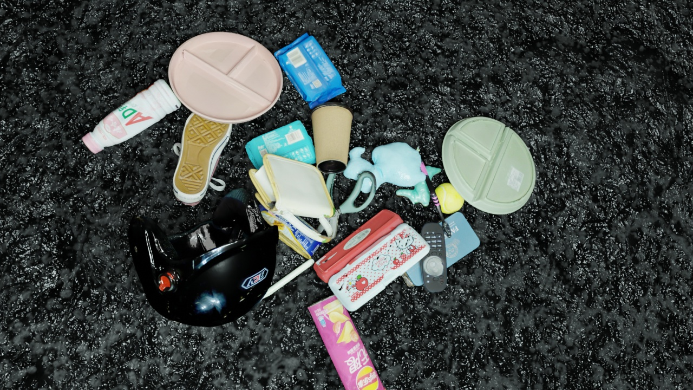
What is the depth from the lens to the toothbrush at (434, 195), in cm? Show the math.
Edge pixels: (420, 163), (450, 237)
Actual span across the view: about 16.4 cm
Span in pixels = sqrt((450 - 420)^2 + (237 - 163)^2) = 80 px
Focal length: about 500 px
Depth = focal length * actual span / span in pixels = 500 * 16.4 / 80 = 102.5 cm
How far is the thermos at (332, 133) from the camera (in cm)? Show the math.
Edge pixels: (331, 102), (331, 173)
Actual span across the view: about 14.6 cm
Span in pixels = 173 - 102 = 71 px
Depth = focal length * actual span / span in pixels = 500 * 14.6 / 71 = 102.8 cm
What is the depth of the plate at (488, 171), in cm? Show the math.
Edge pixels: (488, 117), (488, 213)
Actual span across the view: about 20.5 cm
Span in pixels = 213 - 117 = 96 px
Depth = focal length * actual span / span in pixels = 500 * 20.5 / 96 = 106.8 cm
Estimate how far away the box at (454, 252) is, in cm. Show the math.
Edge pixels: (403, 276), (472, 228)
Actual span across the view: about 17.5 cm
Span in pixels = sqrt((472 - 403)^2 + (276 - 228)^2) = 84 px
Depth = focal length * actual span / span in pixels = 500 * 17.5 / 84 = 104.2 cm
